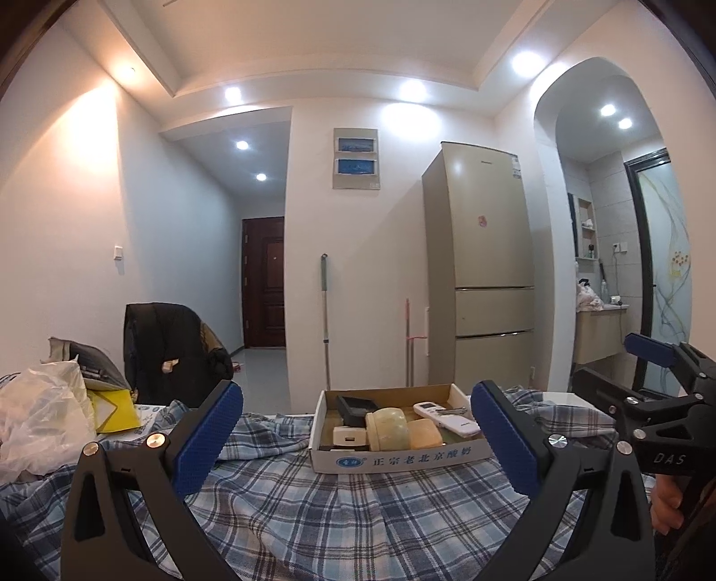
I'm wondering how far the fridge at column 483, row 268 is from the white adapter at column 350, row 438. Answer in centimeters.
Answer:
123.9
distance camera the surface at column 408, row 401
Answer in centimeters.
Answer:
46.8
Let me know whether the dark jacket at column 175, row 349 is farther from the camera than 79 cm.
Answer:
yes
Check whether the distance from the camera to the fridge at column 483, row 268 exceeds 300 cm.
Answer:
no
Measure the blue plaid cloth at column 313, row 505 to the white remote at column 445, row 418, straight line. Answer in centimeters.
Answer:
23.3
